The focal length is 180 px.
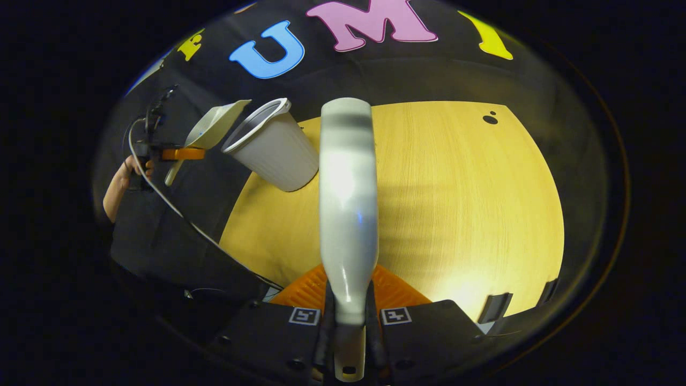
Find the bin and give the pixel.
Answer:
(273, 145)

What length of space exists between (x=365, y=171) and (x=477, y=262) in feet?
0.916

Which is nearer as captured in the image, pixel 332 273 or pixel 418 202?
pixel 332 273

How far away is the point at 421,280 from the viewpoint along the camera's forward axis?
0.237 metres

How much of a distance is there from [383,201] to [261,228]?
1.168ft

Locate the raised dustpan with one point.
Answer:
[211,128]

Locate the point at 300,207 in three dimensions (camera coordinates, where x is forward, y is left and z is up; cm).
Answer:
(43.7, 11.4, -2.9)

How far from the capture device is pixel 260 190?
562 mm

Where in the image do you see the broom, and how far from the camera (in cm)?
(347, 203), 9.8 cm

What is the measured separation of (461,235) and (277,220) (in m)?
0.439

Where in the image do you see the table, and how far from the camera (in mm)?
(455,203), 281 mm

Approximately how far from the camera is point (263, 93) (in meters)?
0.573

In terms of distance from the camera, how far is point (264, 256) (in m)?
0.395

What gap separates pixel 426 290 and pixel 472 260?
9.9cm

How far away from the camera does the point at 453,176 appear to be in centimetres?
31.2

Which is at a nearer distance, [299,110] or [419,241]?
[419,241]

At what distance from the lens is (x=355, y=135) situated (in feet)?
0.336

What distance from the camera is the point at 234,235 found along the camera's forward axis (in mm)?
496

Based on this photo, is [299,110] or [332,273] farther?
[299,110]

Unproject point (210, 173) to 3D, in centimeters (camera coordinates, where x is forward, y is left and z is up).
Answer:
(58.2, 58.5, 11.6)

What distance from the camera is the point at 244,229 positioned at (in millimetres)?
486
